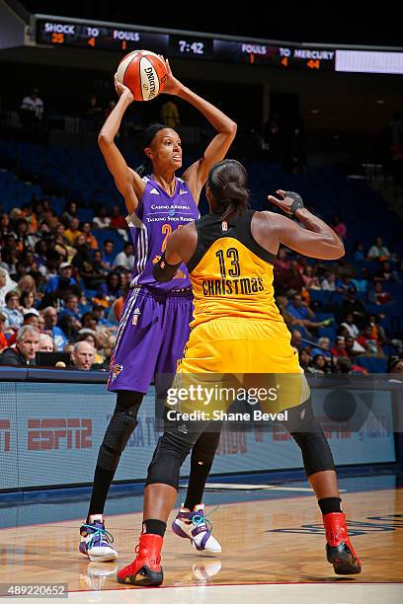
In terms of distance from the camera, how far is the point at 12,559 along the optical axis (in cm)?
479

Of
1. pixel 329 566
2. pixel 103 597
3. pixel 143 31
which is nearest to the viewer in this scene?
pixel 103 597

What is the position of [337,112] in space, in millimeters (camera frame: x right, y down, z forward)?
(3739, -5234, 26469)

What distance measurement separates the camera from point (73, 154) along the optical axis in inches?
801

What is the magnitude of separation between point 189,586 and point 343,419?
7099mm

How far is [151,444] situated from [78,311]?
473 centimetres

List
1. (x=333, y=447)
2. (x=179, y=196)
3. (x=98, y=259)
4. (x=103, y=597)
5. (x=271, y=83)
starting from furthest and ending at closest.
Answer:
(x=271, y=83), (x=98, y=259), (x=333, y=447), (x=179, y=196), (x=103, y=597)

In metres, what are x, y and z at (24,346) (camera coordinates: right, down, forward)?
(-1.68, 0.43, 9.13)

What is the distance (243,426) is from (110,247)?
24.5 feet

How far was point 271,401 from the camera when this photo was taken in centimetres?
428

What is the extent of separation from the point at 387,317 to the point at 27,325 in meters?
11.1

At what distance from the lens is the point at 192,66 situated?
920 inches

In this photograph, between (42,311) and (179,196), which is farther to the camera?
(42,311)

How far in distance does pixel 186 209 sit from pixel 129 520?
235 centimetres

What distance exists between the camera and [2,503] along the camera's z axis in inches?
288

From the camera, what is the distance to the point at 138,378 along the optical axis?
5.04 m

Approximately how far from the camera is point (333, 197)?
898 inches

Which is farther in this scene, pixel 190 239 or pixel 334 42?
pixel 334 42

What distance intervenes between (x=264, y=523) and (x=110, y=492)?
2177 mm

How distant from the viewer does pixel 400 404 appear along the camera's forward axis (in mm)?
11633

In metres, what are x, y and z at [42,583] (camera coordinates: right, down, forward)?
(-0.66, 1.18, 4.03)

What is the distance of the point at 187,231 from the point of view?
4316mm

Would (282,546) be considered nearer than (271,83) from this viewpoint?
Yes
